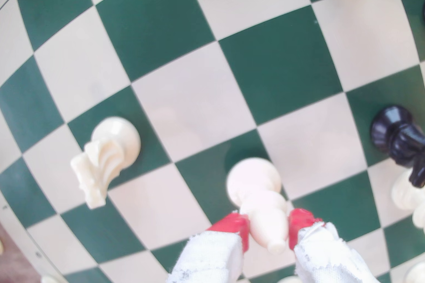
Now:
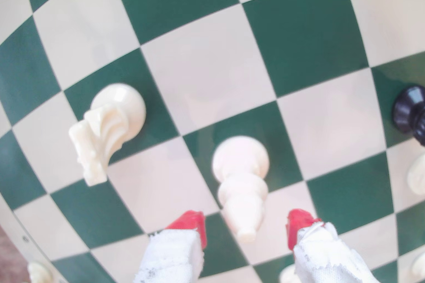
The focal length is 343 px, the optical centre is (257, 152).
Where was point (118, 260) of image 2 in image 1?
[125, 274]
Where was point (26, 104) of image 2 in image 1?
[35, 134]
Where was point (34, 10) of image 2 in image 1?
[34, 49]
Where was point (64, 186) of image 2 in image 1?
[72, 207]
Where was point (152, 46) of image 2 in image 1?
[142, 83]
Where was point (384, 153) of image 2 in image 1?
[365, 171]
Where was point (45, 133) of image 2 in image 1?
[52, 160]
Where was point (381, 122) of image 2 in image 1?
[360, 143]
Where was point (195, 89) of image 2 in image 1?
[182, 121]
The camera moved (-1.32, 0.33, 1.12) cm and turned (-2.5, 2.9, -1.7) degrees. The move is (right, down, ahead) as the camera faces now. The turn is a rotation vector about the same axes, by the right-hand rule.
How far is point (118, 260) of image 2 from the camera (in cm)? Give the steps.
Same point in image 1: (125, 274)
Lens distortion: too large to triangulate
Depth by eye ≈ 15.0 cm
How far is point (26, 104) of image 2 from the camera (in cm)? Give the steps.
Same point in image 1: (35, 134)
Lens distortion: too large to triangulate
Depth by eye ≈ 10.8 cm
